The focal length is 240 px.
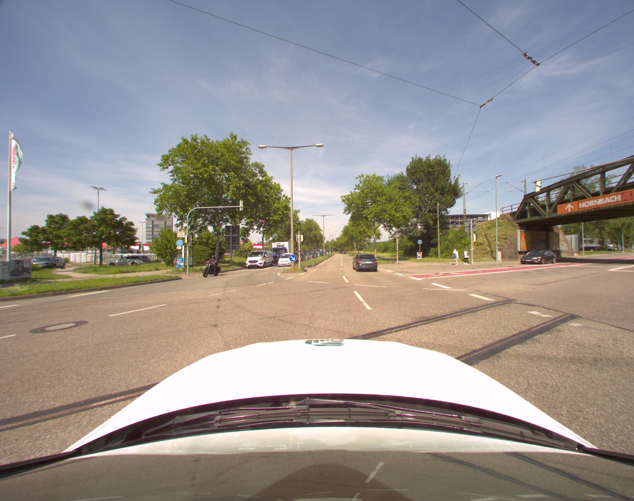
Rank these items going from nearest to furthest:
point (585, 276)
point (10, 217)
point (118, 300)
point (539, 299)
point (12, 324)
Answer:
1. point (12, 324)
2. point (539, 299)
3. point (118, 300)
4. point (585, 276)
5. point (10, 217)

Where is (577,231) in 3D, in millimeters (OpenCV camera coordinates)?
(58648, -3925, 54409)

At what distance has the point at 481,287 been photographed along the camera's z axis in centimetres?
957

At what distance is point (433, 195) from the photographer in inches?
1429

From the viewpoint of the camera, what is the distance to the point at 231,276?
55.4ft

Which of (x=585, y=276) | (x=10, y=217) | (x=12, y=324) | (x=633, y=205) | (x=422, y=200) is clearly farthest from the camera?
(x=422, y=200)

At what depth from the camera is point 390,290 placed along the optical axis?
9153mm

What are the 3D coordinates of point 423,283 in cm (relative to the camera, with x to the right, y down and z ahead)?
(476, 160, 1110)

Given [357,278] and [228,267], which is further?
[228,267]

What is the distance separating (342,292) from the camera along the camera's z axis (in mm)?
9007

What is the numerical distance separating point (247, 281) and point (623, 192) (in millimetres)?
31174

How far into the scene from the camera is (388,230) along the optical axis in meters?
33.7

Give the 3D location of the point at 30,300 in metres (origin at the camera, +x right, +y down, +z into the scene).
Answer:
(-11.13, 1.94, 9.09)

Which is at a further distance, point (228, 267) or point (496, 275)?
point (228, 267)

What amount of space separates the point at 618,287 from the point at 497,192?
2313 centimetres

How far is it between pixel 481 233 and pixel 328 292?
3440 cm

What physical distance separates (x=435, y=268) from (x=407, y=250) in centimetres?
3690

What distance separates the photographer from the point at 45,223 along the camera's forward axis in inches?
1391

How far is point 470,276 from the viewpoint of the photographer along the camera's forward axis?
13912mm

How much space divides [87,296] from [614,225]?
3192 inches

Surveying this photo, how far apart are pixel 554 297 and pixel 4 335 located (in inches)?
542

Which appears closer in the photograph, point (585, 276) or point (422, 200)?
point (585, 276)

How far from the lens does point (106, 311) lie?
6.72m
